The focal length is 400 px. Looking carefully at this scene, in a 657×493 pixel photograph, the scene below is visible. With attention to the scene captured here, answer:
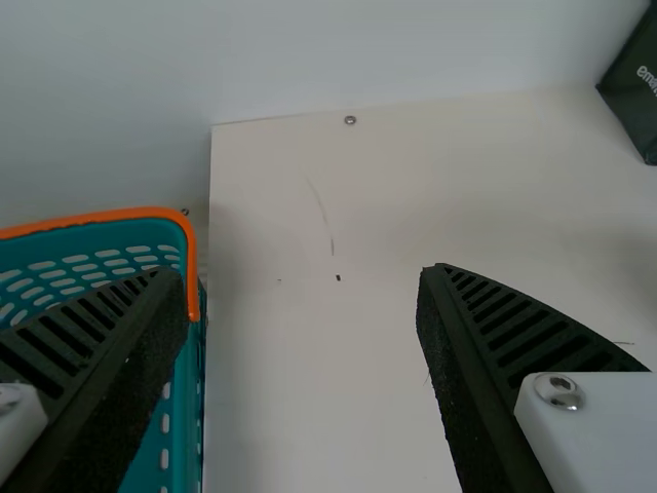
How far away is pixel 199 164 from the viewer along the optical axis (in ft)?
1.801

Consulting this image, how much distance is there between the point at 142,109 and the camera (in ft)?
1.516

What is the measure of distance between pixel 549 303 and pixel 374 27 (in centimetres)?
32.3

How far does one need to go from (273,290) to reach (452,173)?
0.768 feet

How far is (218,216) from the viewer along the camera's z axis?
432 mm

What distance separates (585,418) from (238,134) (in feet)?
1.563

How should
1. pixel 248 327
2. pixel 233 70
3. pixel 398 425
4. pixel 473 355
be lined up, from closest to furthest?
pixel 473 355, pixel 398 425, pixel 248 327, pixel 233 70

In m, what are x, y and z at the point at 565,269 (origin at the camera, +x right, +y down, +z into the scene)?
(0.230, 0.029, 0.386)

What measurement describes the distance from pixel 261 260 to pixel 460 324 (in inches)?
12.84

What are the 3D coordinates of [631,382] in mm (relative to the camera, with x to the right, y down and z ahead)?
(52, 24, 68)

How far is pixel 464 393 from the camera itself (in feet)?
0.258

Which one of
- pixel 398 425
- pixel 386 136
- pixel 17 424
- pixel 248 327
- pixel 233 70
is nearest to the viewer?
pixel 17 424

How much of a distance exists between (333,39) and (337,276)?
0.247 meters

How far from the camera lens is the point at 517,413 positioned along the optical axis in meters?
0.068

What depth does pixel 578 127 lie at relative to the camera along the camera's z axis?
18.47 inches

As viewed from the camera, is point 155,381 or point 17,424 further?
point 155,381

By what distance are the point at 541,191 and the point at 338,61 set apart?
0.263 metres

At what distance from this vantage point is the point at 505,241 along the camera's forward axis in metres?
0.402

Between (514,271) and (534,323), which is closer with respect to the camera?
(534,323)

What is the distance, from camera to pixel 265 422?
332mm

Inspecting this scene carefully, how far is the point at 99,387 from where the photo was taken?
0.074 m

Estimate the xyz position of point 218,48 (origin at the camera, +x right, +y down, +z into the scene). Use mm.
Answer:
(-114, -198, 412)

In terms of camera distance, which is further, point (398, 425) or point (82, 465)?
point (398, 425)
